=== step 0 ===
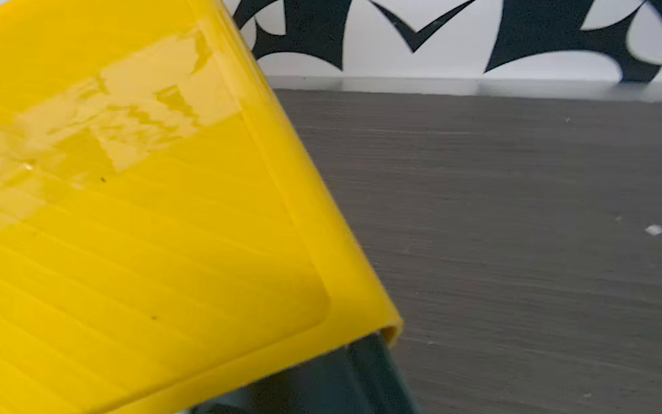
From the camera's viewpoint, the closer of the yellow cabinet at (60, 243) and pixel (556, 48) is the yellow cabinet at (60, 243).
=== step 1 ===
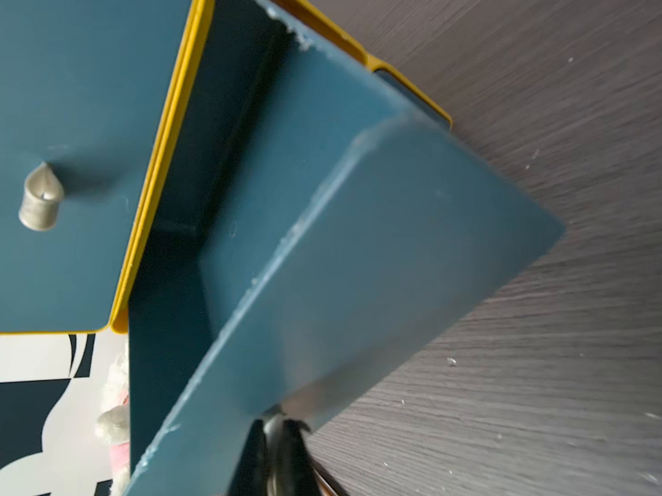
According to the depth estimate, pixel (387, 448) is 20 cm from the camera.
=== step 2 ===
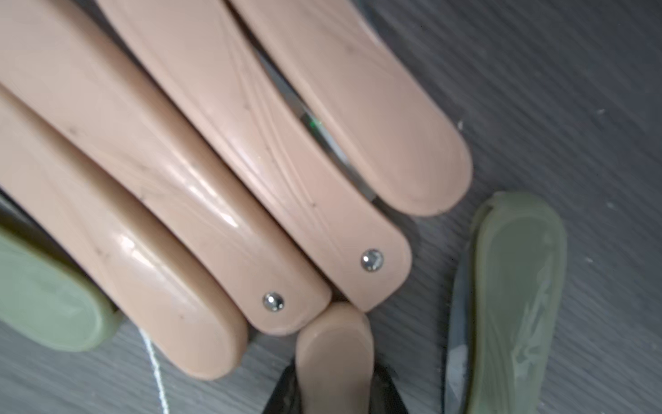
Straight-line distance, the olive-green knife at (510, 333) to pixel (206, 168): 9 cm.
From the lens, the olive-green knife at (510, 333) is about 8 cm away.
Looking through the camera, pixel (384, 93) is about 6 cm away.
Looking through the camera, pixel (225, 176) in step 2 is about 7 cm away.
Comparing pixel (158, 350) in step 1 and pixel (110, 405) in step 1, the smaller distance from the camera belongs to pixel (158, 350) in step 1.
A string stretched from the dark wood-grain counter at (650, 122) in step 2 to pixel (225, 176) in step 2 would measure 11 cm.
